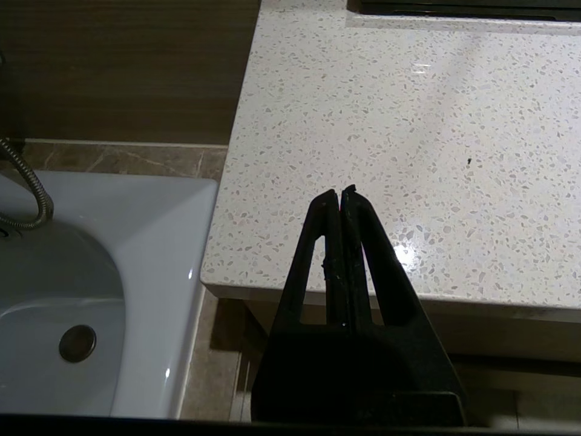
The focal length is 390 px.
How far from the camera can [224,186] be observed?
0.989 ft

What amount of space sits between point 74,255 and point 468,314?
63.8cm

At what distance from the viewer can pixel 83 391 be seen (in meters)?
0.837

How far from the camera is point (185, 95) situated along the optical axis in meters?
0.541

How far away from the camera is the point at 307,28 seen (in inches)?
15.02

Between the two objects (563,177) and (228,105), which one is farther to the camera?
(228,105)

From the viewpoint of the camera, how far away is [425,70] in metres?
0.343

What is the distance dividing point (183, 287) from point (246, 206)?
260mm

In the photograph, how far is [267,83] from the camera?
1.147 ft

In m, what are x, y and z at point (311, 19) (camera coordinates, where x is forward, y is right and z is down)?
(0.387, 0.021, -0.197)

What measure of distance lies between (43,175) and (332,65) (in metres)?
0.479

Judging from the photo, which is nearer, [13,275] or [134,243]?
[134,243]

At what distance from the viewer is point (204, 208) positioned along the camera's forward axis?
0.559 meters

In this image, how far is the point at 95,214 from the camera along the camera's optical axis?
0.567 m

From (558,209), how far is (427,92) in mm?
140

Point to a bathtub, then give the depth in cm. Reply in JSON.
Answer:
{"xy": [40, 290], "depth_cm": 83.9}

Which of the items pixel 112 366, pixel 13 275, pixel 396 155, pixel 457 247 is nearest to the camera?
pixel 457 247

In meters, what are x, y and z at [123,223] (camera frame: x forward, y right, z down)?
(0.558, -0.236, 0.008)
